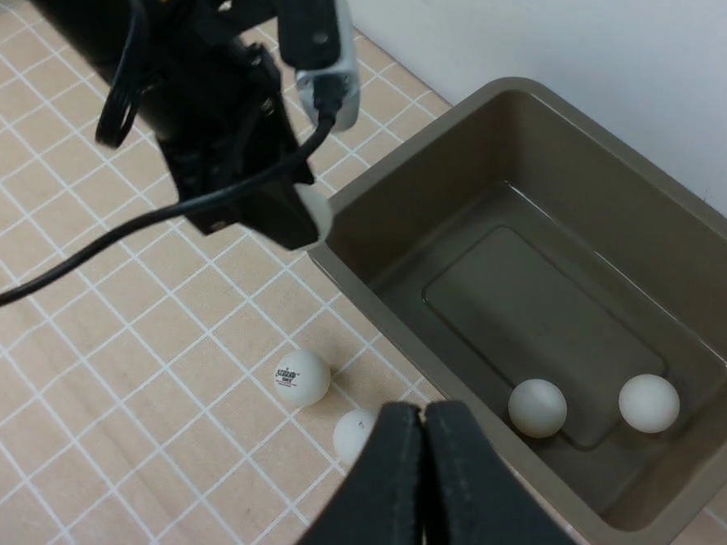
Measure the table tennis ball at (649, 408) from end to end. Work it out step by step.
Physical span: about 3.9 cm
Edge pixels: (649, 374), (649, 432)
Span in the image = 432 - 374 = 58 px
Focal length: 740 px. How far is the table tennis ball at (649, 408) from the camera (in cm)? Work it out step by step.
Distance = focal length * physical span / span in the image = 740 * 3.9 / 58 = 49.8 cm
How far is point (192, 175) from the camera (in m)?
0.334
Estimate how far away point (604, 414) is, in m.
0.535
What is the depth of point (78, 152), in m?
0.657
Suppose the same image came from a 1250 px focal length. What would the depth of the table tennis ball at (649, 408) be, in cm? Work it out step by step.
Distance = focal length * physical span / span in the image = 1250 * 3.9 / 58 = 84.1 cm
